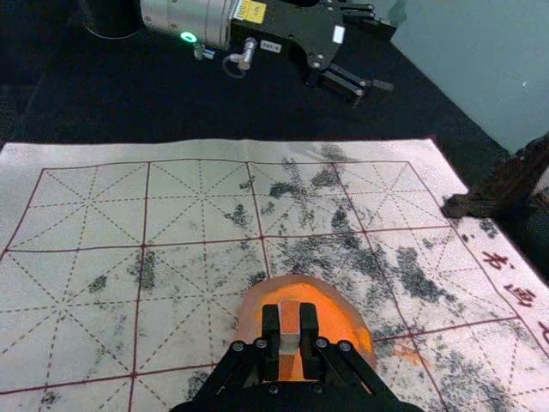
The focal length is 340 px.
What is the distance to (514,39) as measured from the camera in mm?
430

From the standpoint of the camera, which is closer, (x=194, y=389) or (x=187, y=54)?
(x=194, y=389)

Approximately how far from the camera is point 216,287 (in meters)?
0.260

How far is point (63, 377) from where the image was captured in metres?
0.206

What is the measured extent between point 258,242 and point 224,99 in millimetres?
229

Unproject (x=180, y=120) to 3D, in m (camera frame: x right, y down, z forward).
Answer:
(-0.108, -0.101, 0.397)

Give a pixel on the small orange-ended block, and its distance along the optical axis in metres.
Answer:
(288, 321), 0.147 metres

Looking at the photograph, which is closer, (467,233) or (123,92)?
(467,233)

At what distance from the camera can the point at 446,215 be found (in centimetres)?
34.5

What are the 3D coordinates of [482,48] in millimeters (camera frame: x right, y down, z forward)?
(298, -224, 475)

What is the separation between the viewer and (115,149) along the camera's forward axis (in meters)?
0.349

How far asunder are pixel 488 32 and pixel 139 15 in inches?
18.00

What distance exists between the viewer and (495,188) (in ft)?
1.052

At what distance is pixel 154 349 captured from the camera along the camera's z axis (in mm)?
223

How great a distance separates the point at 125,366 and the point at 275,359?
0.131 metres

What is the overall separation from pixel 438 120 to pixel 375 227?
25.3 centimetres

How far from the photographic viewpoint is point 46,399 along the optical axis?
197 millimetres
